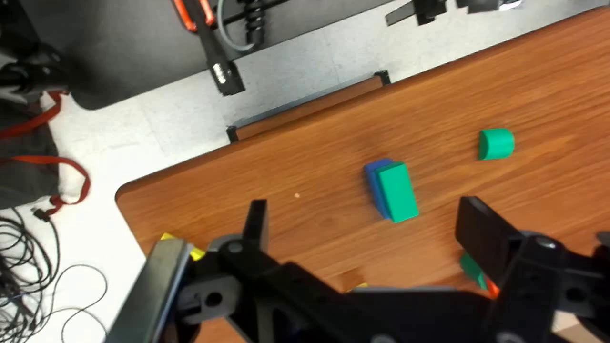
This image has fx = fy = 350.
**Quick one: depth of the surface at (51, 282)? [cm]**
approximately 124 centimetres

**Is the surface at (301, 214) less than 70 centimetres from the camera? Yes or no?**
yes

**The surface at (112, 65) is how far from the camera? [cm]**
approximately 37 centimetres

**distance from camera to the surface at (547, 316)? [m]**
approximately 0.08 metres

